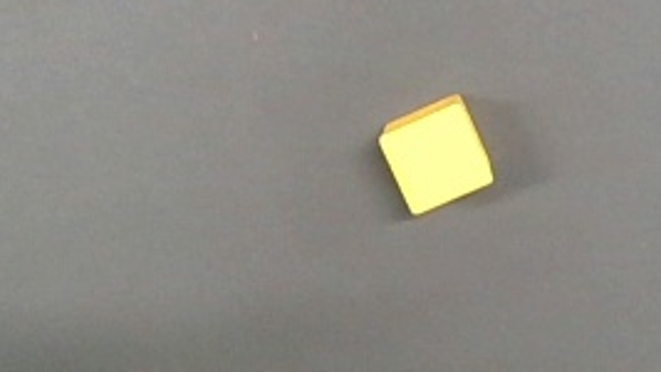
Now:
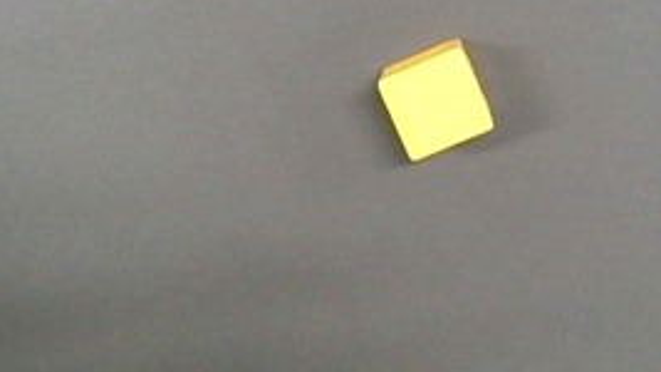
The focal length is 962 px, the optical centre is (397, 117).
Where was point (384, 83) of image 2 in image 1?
[386, 139]
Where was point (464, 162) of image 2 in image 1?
[465, 215]
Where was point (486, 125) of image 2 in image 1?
[487, 178]
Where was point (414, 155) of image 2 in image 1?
[416, 209]
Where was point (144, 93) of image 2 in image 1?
[153, 150]
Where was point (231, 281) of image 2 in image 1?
[238, 334]
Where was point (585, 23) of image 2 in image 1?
[582, 78]
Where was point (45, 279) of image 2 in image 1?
[56, 333]
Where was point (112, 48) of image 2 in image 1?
[122, 107]
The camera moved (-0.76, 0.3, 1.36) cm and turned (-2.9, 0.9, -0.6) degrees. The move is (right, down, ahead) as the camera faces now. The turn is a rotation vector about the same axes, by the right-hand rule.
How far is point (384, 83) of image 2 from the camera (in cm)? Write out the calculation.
Match in image 1: (386, 139)
Lens distortion: small
Without the rotation = (386, 139) rotated by (2.9, -0.9, 0.6) degrees = (371, 90)
Disparity in x = 371 - 384 = -13 px
Pixels from centre = 371 - 397 = -26 px
Depth = (focal length * move right - pixels from centre * move ahead) / disparity = (962 * (-0.76) - (-26) * 1.36) / (-13) = (-731.12 - (-35.36)) / (-13) = -695.76 / (-13) = 53.5 cm
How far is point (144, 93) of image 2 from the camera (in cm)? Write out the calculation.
Match in image 1: (153, 150)
Lens distortion: small
Without the rotation = (153, 150) rotated by (2.9, -0.9, 0.6) degrees = (137, 99)
Disparity in x = 137 - 144 = -7 px, too small to triangulate
Depth: about 59.1 cm
